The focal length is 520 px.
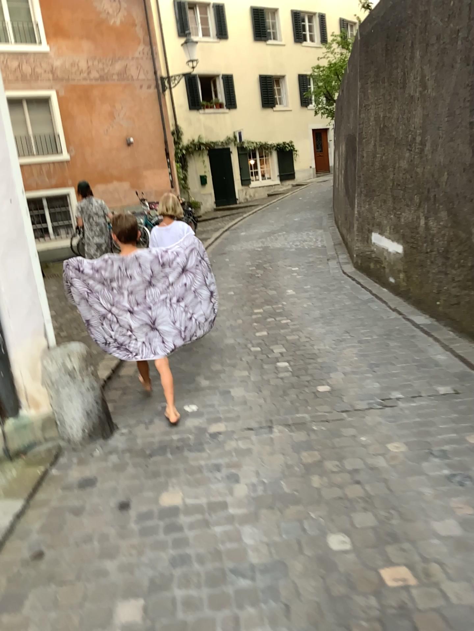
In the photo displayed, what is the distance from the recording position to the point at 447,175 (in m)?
3.99

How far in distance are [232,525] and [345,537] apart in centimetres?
46

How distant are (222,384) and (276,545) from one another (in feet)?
5.49

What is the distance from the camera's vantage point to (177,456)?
273 centimetres

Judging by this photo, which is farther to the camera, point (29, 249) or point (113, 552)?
point (29, 249)

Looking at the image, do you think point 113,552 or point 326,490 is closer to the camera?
point 113,552

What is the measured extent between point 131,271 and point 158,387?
3.12ft

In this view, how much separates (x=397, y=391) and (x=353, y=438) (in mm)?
634

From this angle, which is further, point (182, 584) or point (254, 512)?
point (254, 512)

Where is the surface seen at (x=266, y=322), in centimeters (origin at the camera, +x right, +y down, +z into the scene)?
(27, 9, 487)

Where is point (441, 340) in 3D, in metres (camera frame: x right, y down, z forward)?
(1.54, 0.20, 3.94)

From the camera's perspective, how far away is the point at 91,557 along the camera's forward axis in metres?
2.05

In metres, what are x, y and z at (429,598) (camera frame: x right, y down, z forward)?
(0.63, 0.94, 1.73)

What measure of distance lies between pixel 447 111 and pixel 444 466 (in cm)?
276

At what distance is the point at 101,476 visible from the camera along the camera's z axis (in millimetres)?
2604

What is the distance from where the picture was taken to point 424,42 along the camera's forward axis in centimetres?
426

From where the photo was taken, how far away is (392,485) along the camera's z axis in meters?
2.32

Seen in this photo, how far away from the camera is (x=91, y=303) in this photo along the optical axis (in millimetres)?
3088

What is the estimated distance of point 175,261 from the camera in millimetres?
3166

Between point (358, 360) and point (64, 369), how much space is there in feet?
6.70

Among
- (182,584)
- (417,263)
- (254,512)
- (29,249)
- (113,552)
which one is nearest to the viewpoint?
(182,584)

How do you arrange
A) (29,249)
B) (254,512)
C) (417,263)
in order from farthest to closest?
(417,263), (29,249), (254,512)

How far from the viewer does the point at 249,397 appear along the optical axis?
11.1 feet
